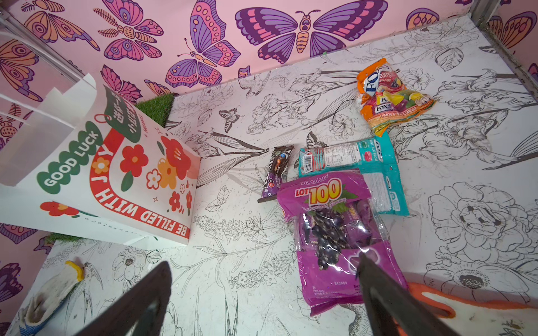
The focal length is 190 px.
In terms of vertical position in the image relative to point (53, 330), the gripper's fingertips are further up.
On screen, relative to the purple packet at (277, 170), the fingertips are lower.
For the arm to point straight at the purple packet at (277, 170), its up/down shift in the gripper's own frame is 9.5 centimeters down.
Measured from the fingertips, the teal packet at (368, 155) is 29.9 centimeters away.
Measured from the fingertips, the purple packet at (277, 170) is 29.5 centimeters away.
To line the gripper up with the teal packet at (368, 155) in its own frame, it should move 17.7 centimeters right and 4.5 centimeters down.
